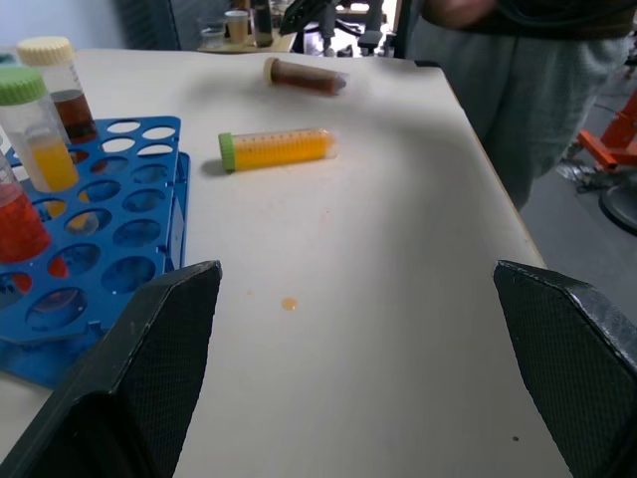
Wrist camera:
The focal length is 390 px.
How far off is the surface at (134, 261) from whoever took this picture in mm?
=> I'd estimate 219mm.
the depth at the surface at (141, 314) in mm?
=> Its depth is about 67mm.
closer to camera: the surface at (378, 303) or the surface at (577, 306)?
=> That would be the surface at (577, 306).
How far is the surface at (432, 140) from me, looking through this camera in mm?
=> Depth: 432mm.
